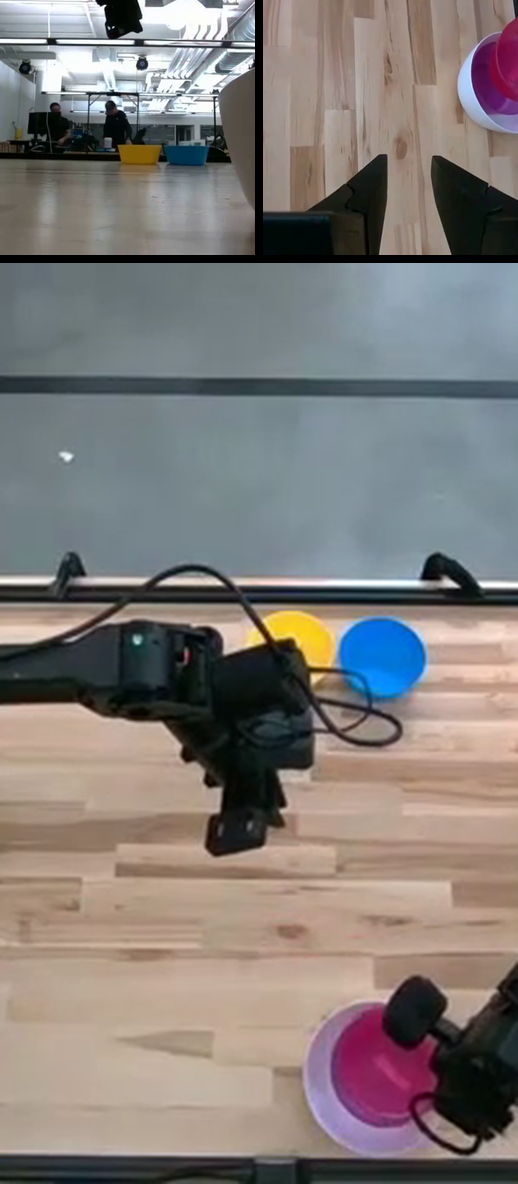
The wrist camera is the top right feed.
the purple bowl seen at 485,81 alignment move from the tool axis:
right: 14.8cm, up: 0.0cm
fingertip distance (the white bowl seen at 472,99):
25.4cm
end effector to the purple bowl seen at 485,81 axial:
29.5cm
